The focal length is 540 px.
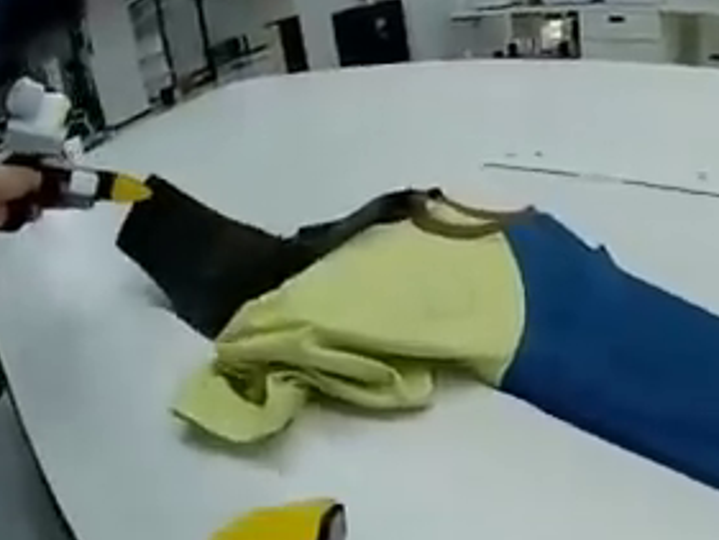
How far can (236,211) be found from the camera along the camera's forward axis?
2.332ft

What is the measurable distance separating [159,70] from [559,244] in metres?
6.75

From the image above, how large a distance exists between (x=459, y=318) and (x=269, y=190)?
0.45m

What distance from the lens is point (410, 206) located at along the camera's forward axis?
1.799 ft

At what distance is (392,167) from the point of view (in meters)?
0.70

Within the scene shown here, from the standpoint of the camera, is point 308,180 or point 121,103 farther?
point 121,103

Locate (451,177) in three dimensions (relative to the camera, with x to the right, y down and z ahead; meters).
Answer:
(0.105, -0.107, 0.619)

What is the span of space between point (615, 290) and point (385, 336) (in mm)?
168

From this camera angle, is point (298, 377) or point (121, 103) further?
point (121, 103)

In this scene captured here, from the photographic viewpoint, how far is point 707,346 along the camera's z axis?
0.917 feet

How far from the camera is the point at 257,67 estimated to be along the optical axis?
6.30 meters

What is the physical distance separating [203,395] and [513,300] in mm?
231

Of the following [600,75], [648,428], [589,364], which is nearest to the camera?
[648,428]

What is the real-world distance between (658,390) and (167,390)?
359 millimetres

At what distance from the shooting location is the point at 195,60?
6.12m

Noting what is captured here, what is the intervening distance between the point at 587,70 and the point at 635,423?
3.018ft

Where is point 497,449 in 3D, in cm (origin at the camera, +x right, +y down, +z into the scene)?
(7.1, 9.9, 27.8)

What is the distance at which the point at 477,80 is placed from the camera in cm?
106.1

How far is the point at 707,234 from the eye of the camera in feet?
1.27

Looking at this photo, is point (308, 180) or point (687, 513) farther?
point (308, 180)

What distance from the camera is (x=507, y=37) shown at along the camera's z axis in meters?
2.88

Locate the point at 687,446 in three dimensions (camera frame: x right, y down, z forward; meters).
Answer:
(0.161, 0.094, 0.229)

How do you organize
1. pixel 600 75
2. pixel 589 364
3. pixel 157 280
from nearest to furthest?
pixel 589 364
pixel 157 280
pixel 600 75
